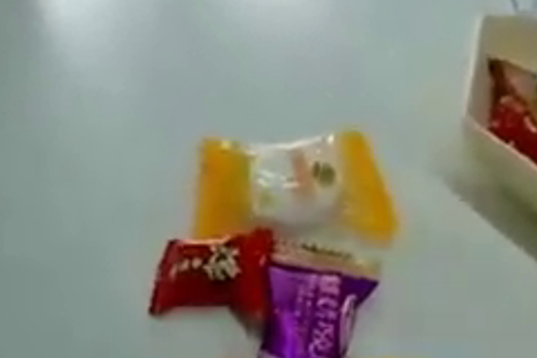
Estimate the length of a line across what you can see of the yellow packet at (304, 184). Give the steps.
Real size ≈ 7.3 cm
Edges: (197, 179), (385, 188)
Size in pixels = √((385 − 197)² + (188 − 179)²) = 188 px
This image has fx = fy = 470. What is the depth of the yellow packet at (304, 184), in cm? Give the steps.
Depth = focal length × real size ÷ size in pixels = 470 × 7.3 ÷ 188 = 18.2 cm
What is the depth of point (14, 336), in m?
0.13
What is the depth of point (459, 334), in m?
0.14
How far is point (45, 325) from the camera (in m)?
0.14
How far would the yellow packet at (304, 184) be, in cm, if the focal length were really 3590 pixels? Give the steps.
Depth = focal length × real size ÷ size in pixels = 3590 × 7.3 ÷ 188 = 139.4 cm
